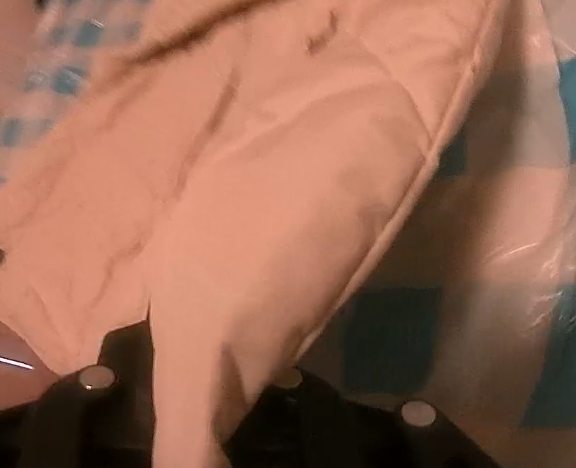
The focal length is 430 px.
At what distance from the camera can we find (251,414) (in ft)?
0.309

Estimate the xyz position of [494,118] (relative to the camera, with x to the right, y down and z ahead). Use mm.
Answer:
(110, -54, 200)

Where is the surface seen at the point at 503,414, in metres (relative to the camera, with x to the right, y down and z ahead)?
(0.099, 0.079, 0.162)

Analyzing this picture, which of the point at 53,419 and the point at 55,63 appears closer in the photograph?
the point at 53,419

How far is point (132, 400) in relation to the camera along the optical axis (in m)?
0.086

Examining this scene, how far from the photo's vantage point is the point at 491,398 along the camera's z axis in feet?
0.550

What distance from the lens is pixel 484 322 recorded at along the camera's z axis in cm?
18.1

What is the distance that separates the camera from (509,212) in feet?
0.611

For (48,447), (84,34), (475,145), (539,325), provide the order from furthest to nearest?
(84,34)
(475,145)
(539,325)
(48,447)

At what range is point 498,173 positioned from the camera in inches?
7.63

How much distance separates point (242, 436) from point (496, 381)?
0.135 metres

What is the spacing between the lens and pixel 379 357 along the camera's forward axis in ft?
0.681

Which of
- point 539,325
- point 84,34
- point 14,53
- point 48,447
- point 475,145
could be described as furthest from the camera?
point 14,53

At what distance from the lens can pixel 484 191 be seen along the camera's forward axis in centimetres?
19.7

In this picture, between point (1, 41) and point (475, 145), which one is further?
point (1, 41)

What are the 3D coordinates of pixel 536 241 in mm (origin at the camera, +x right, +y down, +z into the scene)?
(114, 7, 174)

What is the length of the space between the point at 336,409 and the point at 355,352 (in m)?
0.134

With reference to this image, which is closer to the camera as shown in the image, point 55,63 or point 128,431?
point 128,431

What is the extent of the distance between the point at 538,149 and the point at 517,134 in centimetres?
1.4

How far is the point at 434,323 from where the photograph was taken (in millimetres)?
196

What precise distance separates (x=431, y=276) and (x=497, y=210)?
4.5cm

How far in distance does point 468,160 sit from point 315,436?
6.68 inches

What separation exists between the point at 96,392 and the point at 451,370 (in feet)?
0.515
